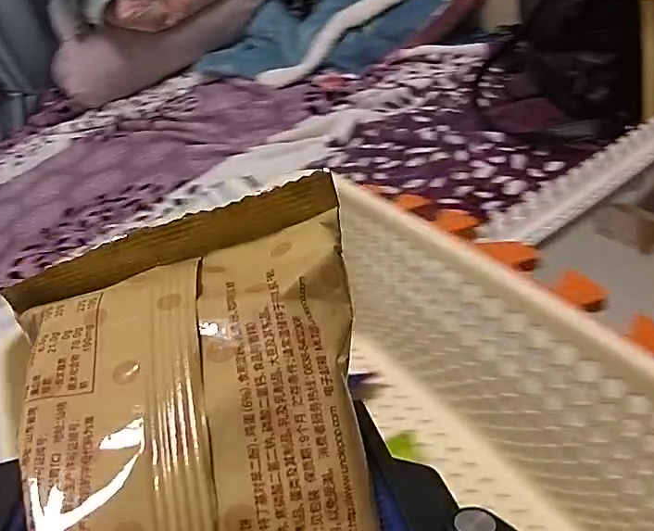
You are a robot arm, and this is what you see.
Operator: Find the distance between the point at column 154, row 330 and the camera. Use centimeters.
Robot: 9.9
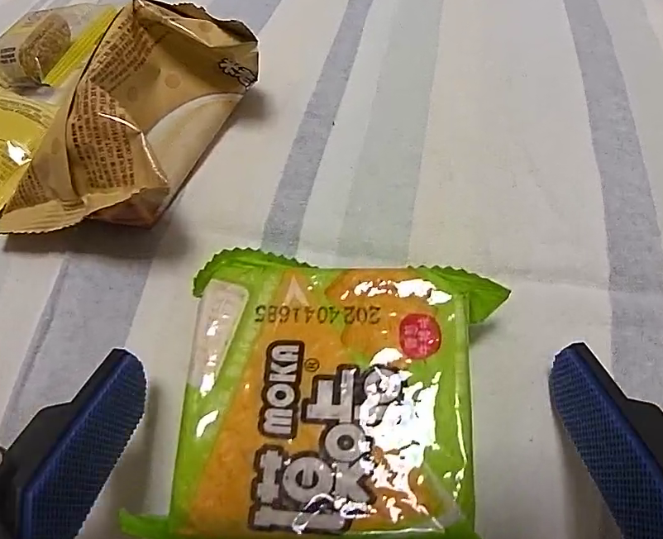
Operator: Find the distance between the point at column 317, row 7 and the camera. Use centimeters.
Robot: 20.2
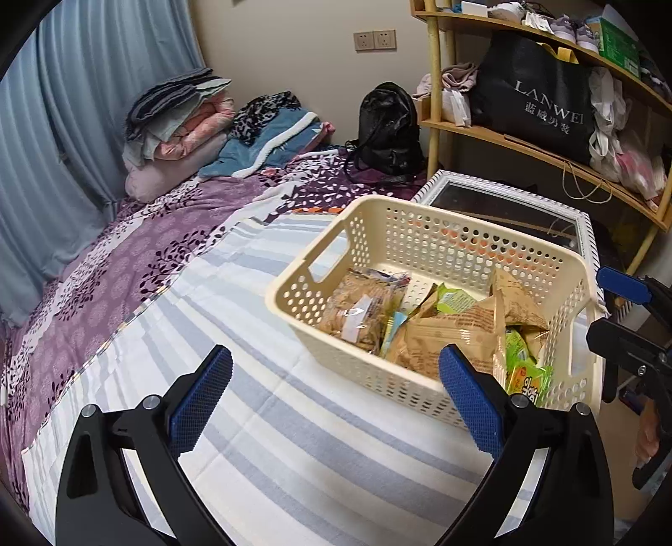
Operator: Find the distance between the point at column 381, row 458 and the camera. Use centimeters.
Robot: 19.0
